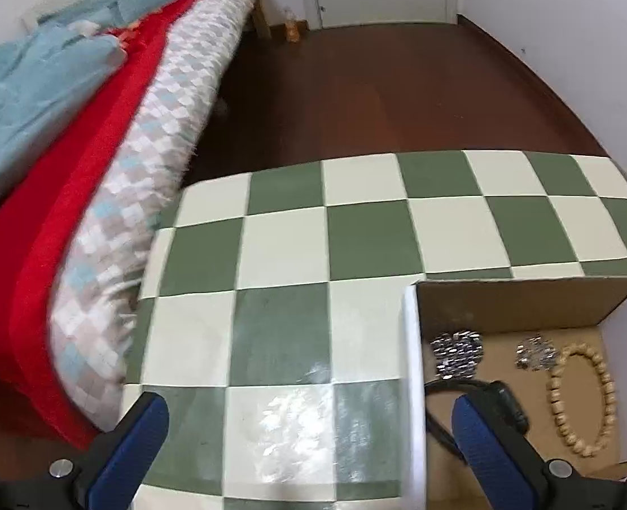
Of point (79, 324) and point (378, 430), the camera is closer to point (378, 430).
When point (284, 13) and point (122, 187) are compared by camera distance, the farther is point (284, 13).
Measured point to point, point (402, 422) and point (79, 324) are 11.2 inches apart.
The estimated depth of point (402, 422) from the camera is 7.2 inches.
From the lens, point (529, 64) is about 45.8 inches away.
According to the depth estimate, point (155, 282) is 11.4 inches from the camera.
